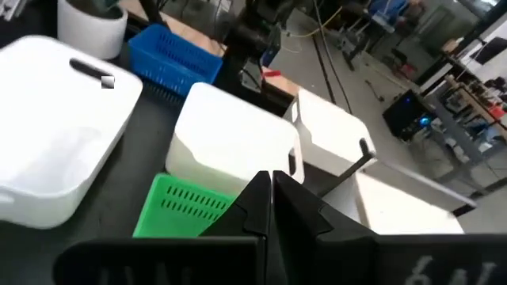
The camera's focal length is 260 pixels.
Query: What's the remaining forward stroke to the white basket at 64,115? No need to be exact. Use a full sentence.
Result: The fingertips would draw level with the white basket at 64,115 after a forward move of 238 mm.
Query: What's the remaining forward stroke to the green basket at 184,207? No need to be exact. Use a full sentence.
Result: For the fingertips to be even with the green basket at 184,207, the arm must advance 181 mm.
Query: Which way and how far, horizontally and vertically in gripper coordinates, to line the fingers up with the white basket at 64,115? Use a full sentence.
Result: To center the white basket at 64,115 on the tool axis, the gripper moves 263 mm to the left and 31 mm down.
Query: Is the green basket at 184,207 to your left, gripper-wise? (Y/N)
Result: Y
